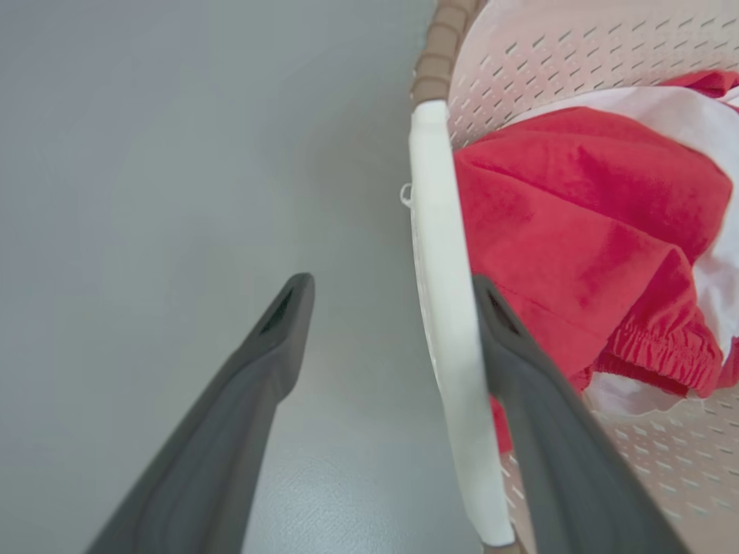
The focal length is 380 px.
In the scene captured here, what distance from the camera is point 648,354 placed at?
0.531ft

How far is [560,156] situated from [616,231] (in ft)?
0.131

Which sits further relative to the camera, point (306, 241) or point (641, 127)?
point (306, 241)

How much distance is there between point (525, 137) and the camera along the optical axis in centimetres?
15.9

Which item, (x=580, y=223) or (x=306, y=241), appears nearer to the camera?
(x=580, y=223)

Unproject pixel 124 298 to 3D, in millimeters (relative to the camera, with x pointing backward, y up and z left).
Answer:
(-230, -13, 150)

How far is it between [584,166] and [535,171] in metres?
0.022

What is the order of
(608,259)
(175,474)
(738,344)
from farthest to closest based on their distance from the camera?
(738,344) > (608,259) > (175,474)

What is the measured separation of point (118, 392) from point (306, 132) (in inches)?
7.80

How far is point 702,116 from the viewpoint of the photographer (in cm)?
16.0

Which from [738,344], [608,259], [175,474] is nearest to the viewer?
[175,474]

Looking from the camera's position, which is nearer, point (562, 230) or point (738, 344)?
point (562, 230)

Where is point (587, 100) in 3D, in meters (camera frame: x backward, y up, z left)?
(-0.184, 0.090, -0.112)

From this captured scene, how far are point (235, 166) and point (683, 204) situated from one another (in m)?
0.234

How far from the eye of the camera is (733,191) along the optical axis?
0.158 m

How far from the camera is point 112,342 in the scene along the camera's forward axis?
0.231 m

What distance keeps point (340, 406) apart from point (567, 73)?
0.219 metres

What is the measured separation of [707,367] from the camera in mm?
161

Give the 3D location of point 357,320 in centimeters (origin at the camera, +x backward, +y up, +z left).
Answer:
(-23.1, -2.6, 0.7)

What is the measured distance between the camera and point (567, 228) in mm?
153

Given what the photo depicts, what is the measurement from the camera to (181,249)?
0.231 meters

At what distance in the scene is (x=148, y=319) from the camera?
23.2 centimetres

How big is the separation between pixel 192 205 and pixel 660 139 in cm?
25.0
